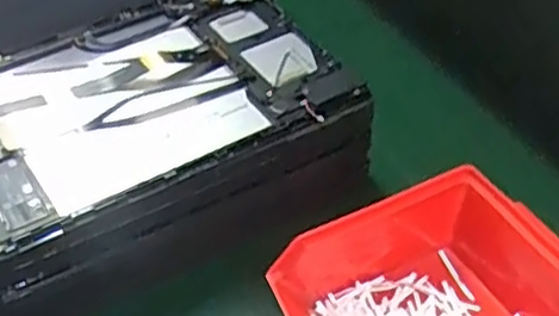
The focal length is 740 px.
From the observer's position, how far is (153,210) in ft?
1.282

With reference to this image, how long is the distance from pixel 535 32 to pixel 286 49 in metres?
0.770

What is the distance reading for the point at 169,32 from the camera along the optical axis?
480 millimetres

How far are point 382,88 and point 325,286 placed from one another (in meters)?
0.346

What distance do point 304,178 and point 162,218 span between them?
0.094 metres

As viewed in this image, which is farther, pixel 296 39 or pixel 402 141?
pixel 402 141

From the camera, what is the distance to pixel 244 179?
1.369 ft

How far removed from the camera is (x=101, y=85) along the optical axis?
0.439m

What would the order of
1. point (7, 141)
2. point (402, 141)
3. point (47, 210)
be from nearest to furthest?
point (47, 210), point (7, 141), point (402, 141)

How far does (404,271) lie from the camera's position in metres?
0.443

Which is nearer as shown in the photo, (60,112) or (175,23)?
(60,112)

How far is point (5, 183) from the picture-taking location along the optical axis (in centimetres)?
37.9

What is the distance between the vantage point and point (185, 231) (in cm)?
41.4

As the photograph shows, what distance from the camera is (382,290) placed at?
434 mm

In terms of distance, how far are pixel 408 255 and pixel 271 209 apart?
3.43 inches

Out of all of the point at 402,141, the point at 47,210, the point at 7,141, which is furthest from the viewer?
the point at 402,141

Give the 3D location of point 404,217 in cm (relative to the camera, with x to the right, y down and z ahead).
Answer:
(7.4, 3.5, 44.1)

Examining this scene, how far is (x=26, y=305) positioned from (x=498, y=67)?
92.4 centimetres

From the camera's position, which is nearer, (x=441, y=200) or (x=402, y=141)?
(x=441, y=200)

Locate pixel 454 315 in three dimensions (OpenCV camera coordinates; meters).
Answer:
(0.099, 0.089, 0.421)

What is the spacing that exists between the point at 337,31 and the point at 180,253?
12.11 inches

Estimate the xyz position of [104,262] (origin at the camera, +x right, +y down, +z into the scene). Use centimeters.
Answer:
(-9.4, 5.6, 39.2)

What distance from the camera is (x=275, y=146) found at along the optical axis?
0.418 m
